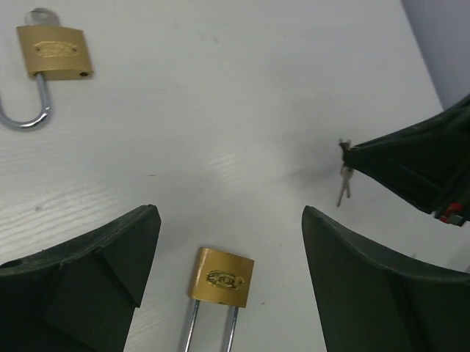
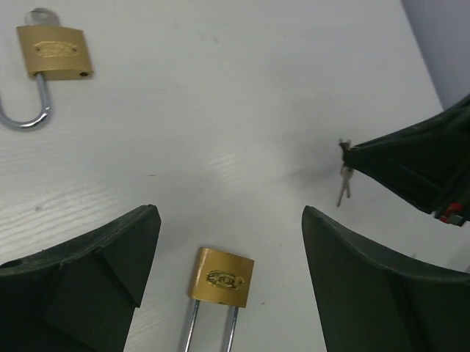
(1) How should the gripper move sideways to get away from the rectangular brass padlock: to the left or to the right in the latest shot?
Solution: right
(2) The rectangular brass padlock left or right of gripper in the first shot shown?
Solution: left
